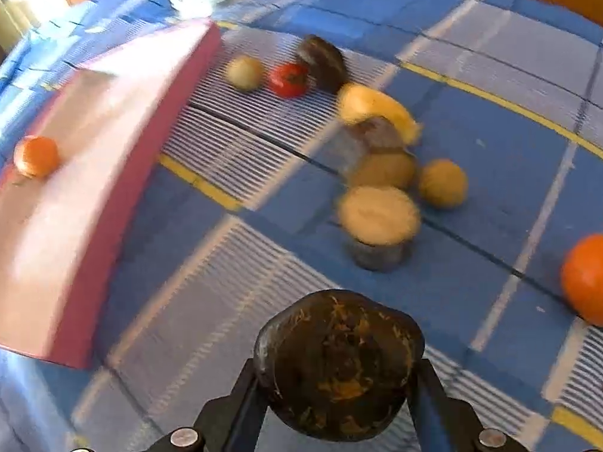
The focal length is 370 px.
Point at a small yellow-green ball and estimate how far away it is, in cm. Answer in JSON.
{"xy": [442, 183], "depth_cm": 16.1}
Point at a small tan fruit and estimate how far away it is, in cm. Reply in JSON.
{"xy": [244, 73], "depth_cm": 22.2}
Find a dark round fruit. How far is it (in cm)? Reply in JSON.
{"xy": [339, 362], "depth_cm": 10.6}
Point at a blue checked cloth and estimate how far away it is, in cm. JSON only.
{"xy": [553, 139], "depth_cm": 18.5}
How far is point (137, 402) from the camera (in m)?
0.15
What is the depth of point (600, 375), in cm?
12.7
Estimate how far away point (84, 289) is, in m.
0.16
